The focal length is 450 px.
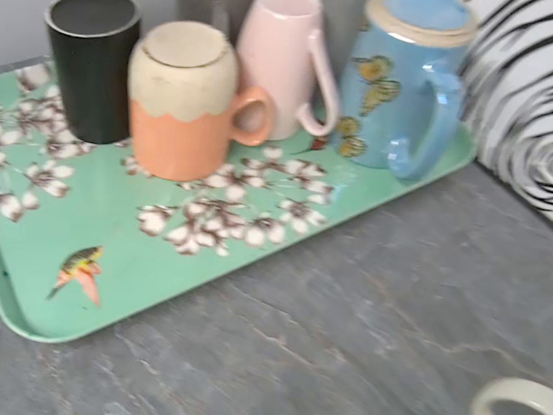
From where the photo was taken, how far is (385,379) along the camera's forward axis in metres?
0.317

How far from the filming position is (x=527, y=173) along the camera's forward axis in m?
0.505

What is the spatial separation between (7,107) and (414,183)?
39.6 cm

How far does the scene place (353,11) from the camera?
447 millimetres

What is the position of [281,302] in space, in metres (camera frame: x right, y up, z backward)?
(0.001, -0.067, -0.340)

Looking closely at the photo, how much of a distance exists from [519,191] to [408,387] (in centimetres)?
26.7

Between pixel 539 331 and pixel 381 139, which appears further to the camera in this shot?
pixel 381 139

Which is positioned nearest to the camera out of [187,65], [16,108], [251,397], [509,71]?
[251,397]

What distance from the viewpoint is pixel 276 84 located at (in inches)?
16.40

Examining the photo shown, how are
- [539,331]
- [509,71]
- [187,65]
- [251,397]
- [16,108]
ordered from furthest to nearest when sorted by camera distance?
[509,71], [16,108], [539,331], [187,65], [251,397]

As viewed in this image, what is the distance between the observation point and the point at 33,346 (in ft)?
0.885

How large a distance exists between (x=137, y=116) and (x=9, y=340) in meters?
0.194

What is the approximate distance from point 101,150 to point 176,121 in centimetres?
9.8

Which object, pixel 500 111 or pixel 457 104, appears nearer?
pixel 457 104

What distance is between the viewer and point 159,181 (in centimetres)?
39.0

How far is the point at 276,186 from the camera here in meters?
0.414

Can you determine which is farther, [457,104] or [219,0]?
[219,0]

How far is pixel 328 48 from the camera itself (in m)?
0.455

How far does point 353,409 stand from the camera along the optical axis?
0.298 m

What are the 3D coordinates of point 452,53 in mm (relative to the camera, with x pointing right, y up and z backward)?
(120, 102, -386)

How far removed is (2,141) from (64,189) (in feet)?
0.297

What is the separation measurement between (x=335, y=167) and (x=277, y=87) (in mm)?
86

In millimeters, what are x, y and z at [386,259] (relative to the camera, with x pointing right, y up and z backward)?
(83, -42, -389)
